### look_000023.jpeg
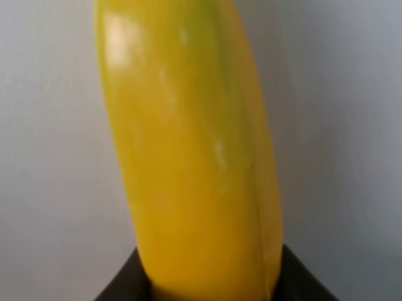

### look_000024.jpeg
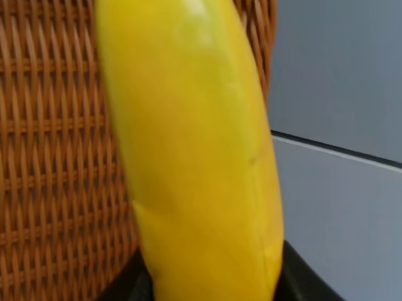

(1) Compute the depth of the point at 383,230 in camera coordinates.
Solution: Around 41.5cm.
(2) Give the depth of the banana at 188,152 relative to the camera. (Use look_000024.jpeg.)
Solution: Depth: 7.6cm.
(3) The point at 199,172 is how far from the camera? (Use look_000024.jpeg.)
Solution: The depth is 7.6cm.
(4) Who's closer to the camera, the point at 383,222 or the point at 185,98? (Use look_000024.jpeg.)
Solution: That would be the point at 185,98.
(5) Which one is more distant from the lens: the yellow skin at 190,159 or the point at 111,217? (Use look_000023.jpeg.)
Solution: The point at 111,217 is farther.
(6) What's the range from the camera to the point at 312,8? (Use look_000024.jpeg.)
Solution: 41.1cm, roughly.
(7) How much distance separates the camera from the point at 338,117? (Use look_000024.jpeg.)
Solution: I'd estimate 42.2cm.
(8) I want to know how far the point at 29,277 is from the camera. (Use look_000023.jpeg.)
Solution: I'd say 14.2cm.
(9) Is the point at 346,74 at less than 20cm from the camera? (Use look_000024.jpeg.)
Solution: no
